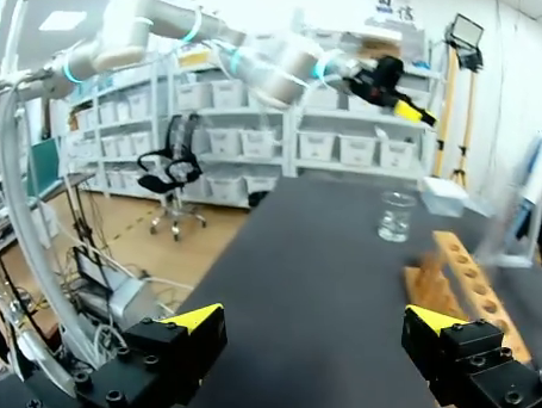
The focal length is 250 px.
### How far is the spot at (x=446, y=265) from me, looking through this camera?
0.361 metres, roughly.

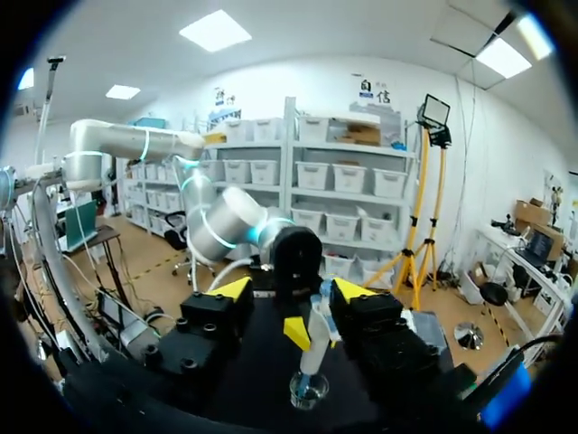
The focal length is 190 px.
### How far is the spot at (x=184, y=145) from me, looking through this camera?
0.538 metres, roughly.

